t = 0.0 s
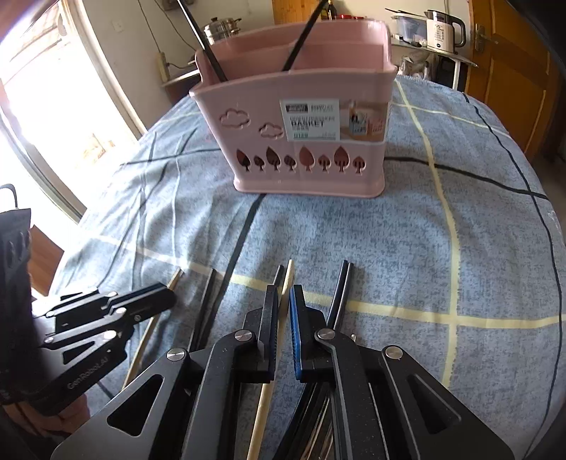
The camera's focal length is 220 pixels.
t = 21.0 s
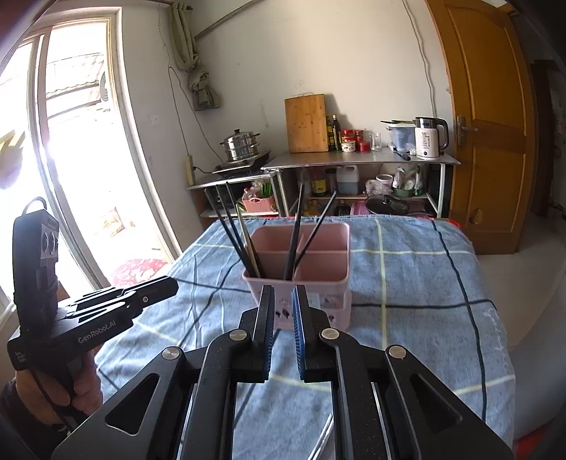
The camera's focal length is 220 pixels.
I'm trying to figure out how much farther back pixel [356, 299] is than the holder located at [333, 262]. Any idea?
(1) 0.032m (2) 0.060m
2
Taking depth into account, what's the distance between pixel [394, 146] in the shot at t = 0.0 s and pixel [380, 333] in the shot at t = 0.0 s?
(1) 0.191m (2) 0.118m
1
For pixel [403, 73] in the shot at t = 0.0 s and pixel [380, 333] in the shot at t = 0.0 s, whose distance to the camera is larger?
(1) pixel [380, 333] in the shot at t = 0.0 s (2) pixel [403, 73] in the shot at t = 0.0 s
2
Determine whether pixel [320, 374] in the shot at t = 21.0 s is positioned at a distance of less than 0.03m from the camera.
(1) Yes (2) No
2
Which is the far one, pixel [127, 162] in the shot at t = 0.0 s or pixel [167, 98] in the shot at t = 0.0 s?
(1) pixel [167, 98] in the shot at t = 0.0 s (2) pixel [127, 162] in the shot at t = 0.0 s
1
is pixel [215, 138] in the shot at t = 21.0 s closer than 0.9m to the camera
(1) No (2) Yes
1
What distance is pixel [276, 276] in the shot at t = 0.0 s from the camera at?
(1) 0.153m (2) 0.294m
1
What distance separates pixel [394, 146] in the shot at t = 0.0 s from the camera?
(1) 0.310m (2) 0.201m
2
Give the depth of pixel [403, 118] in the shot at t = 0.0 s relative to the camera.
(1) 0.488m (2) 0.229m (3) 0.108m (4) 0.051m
2
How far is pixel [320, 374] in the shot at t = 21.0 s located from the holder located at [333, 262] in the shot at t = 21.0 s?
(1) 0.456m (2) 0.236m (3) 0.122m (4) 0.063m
2
